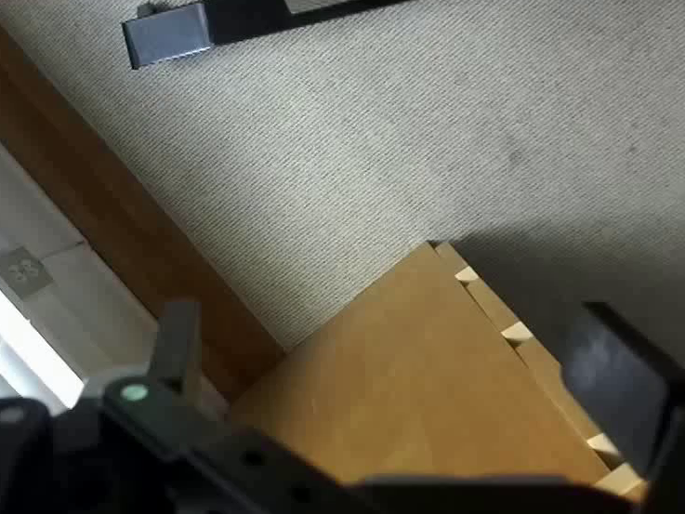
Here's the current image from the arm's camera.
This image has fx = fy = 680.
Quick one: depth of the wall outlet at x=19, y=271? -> 36.4 in
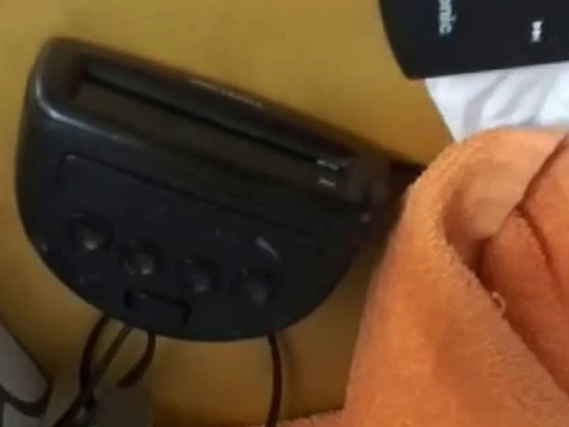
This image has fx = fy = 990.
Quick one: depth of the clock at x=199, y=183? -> 9.9 in
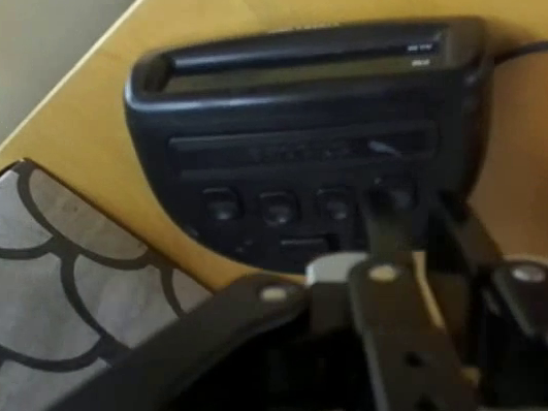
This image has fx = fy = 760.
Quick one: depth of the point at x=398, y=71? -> 7.3 in
